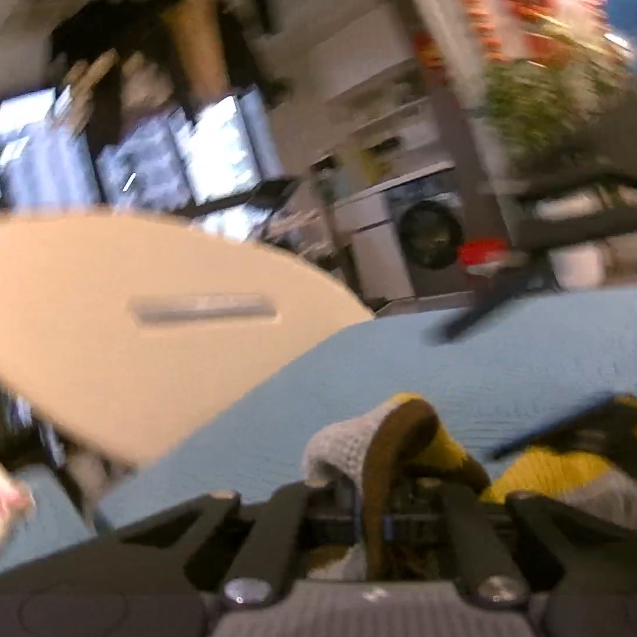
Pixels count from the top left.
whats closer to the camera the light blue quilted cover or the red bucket The light blue quilted cover
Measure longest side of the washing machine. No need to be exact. Approximately 3 ft
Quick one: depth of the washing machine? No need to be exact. Approximately 9 ft
